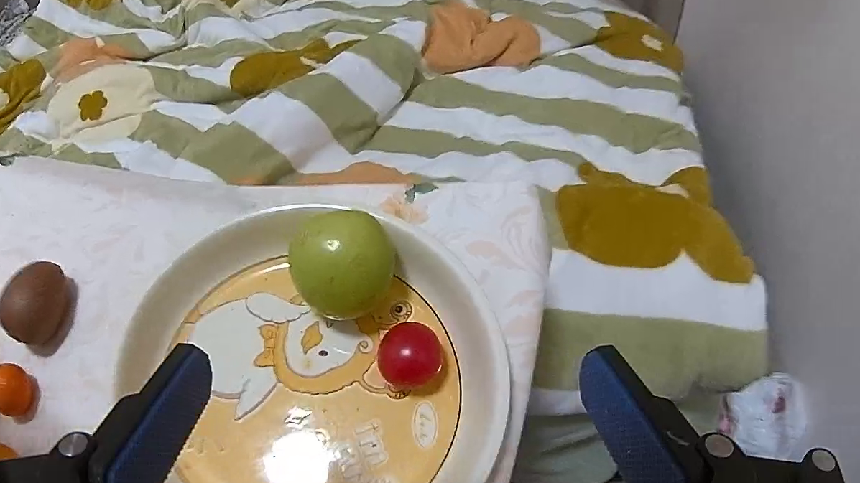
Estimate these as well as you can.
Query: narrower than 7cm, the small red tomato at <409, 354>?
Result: yes
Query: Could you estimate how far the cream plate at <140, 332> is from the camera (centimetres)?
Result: Its depth is about 21.0cm.
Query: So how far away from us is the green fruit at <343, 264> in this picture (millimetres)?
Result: It's roughly 207mm from the lens.
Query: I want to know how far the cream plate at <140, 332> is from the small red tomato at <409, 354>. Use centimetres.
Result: roughly 14.7cm
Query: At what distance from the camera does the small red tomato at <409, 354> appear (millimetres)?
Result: That's 199mm.
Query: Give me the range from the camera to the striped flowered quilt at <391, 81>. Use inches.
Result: I'd say 25.5in.
